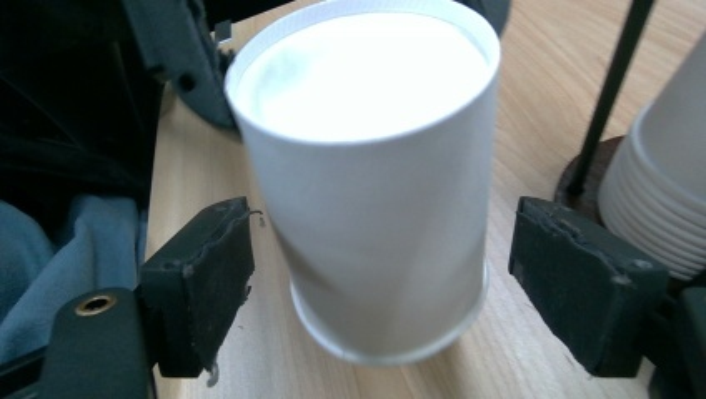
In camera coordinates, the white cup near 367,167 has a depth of 0.069 m.
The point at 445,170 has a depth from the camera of 0.075 m.
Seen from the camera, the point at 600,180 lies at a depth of 0.190 m.
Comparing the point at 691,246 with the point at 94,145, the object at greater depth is the point at 94,145.
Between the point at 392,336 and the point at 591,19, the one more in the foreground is the point at 392,336.
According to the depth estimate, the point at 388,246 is 0.084 m from the camera.
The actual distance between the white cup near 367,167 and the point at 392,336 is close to 0.061 m.
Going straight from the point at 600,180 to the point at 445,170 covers 0.160 m.
